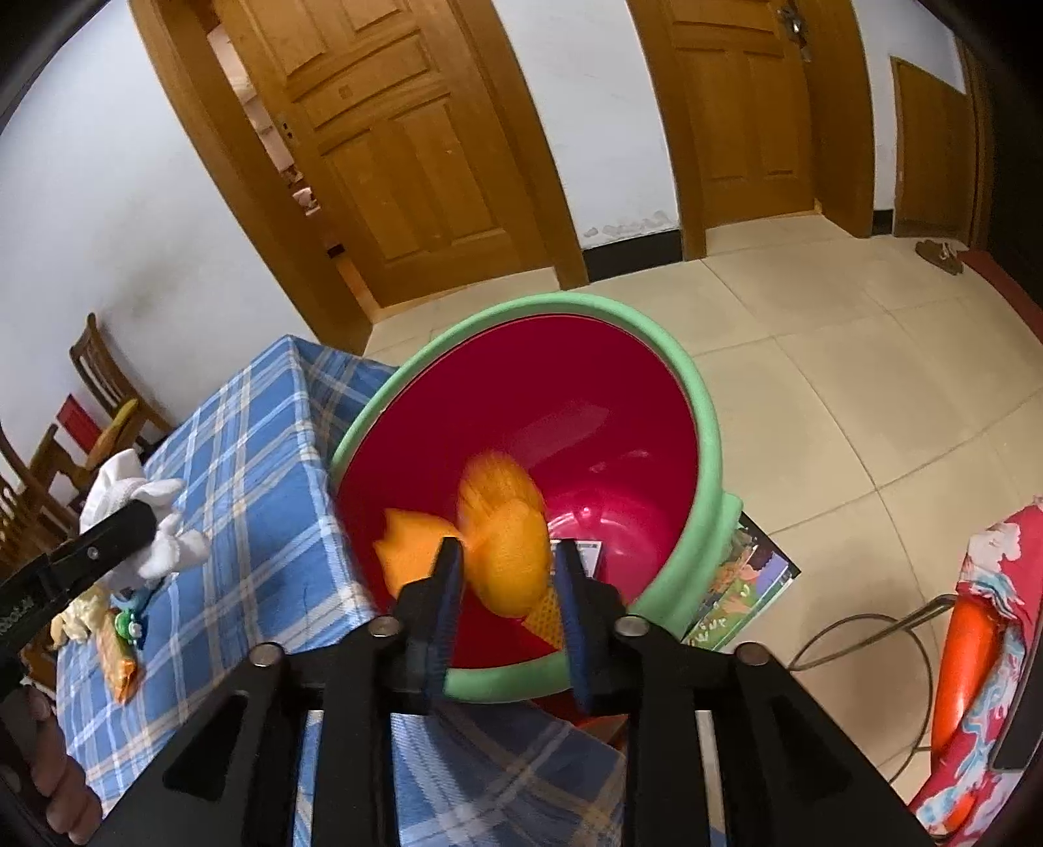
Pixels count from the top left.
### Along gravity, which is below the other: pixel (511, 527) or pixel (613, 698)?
Pixel (511, 527).

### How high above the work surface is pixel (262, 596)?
0.0 cm.

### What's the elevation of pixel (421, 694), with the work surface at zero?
6.4 cm.

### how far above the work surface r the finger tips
1.6 cm.

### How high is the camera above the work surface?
13.3 cm.

